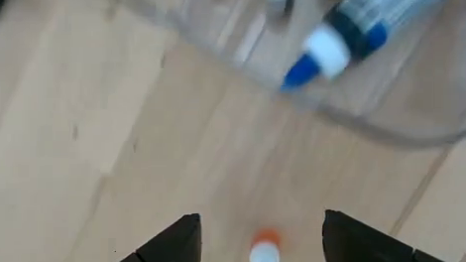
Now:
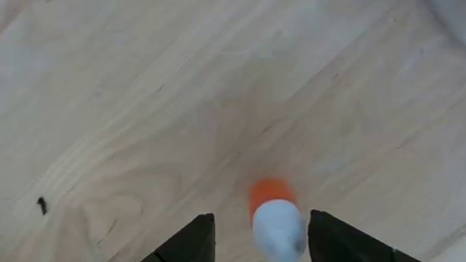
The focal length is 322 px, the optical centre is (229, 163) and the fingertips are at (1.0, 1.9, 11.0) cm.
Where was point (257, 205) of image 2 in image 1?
[253, 246]
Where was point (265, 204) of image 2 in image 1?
[257, 245]
